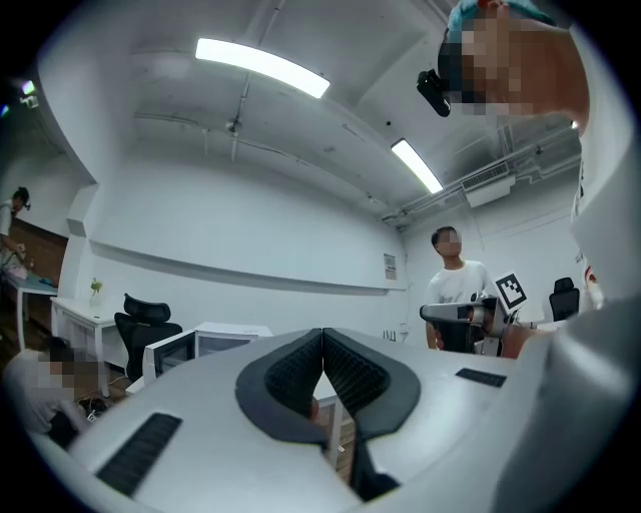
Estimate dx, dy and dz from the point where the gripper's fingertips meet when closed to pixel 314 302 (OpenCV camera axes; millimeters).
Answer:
(-91, 635, 2043)

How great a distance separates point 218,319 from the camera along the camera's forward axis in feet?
4.86

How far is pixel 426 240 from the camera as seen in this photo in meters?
2.99

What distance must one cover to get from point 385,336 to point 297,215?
9.122 ft

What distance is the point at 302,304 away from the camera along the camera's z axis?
2058 mm

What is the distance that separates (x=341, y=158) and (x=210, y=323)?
2.57m

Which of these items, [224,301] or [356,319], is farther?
[356,319]

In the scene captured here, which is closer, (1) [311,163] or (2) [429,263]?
(1) [311,163]

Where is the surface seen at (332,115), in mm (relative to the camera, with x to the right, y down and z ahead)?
(143, -1763, 1505)

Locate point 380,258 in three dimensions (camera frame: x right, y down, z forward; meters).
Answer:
(1.192, 0.057, 2.917)

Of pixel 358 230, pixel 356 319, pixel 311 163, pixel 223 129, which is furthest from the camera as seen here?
pixel 358 230

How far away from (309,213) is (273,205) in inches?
22.36

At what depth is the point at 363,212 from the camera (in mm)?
2989

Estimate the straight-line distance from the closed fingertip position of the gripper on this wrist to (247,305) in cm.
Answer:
190.3

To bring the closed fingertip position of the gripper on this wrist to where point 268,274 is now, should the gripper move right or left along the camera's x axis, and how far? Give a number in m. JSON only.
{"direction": "left", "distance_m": 0.640}

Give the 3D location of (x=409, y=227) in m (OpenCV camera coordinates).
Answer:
(2.202, -0.679, 3.426)

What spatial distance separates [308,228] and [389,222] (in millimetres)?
2127

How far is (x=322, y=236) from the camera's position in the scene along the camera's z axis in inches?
91.36

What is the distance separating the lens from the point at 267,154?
189.4cm

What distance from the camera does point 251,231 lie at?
1.80 m

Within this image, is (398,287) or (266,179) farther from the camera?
(398,287)

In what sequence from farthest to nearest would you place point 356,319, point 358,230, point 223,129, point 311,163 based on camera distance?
point 358,230
point 356,319
point 311,163
point 223,129

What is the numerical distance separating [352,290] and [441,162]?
107.94 inches

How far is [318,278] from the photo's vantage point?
2.12 m

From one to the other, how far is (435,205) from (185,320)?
4.57 m

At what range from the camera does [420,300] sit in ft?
9.32

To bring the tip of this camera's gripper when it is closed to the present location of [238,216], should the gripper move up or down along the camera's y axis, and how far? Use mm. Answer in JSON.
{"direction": "up", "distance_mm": 539}
